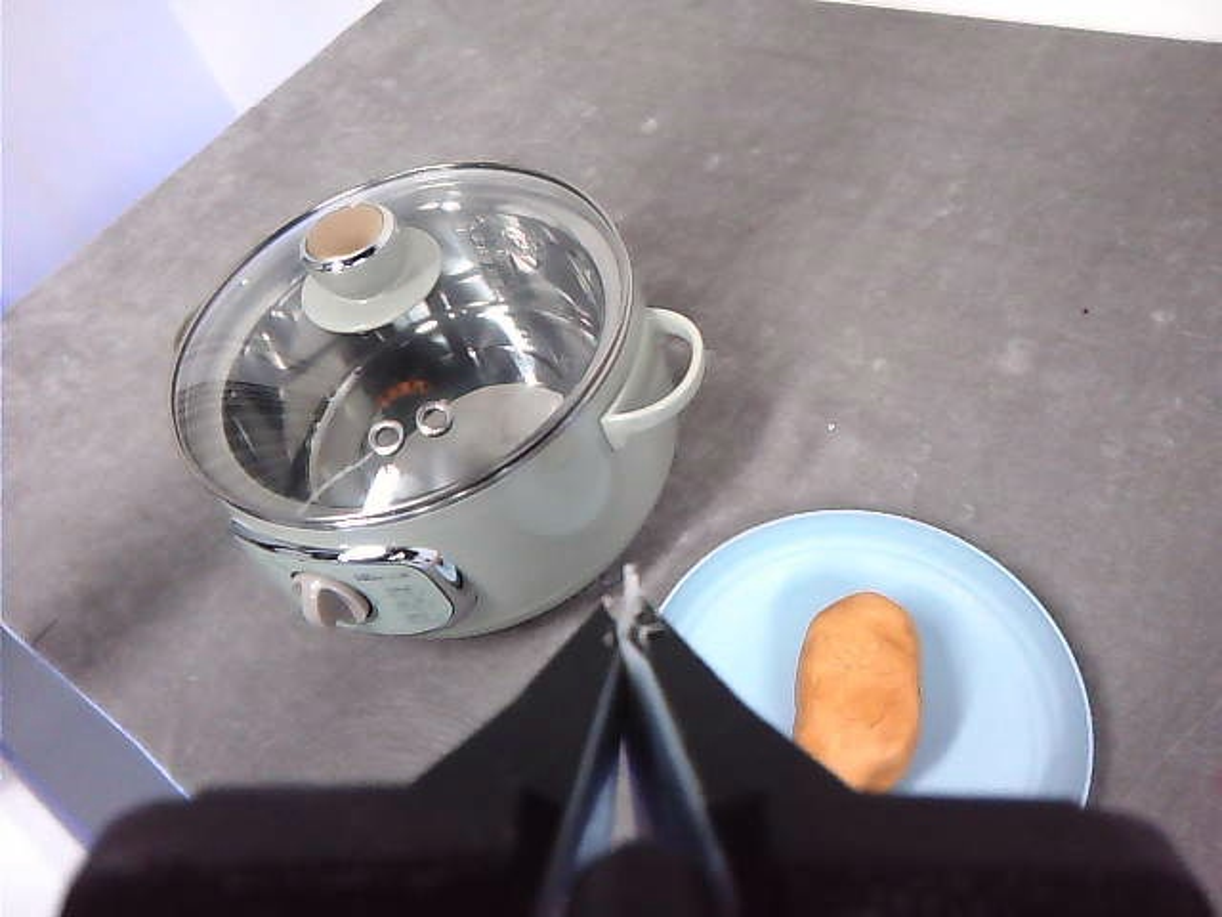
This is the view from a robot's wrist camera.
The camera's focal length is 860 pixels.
Which direction, right or left as seen in the image, should the lid be nudged to get it closer to the orange-brown potato?
right

To push the lid away from the orange-brown potato, should I put my hand on the left or right side of the lid, as seen from the camera?
right

If a background remover erased everything farther away than the nearer of the orange-brown potato and the lid, would the orange-brown potato be erased?
no

Pulled directly away from the camera, would the lid lead the way ahead of the orange-brown potato?
yes

